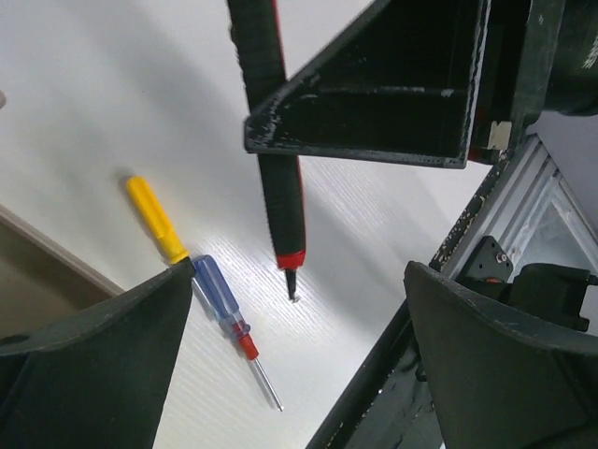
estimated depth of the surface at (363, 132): 0.135m
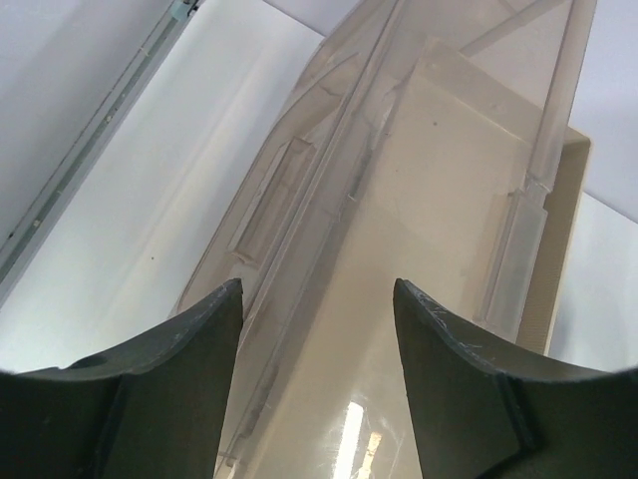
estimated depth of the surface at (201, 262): 0.440m
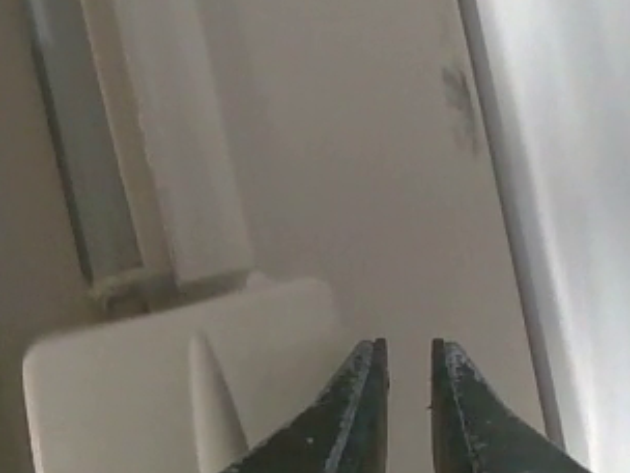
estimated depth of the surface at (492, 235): 0.224m
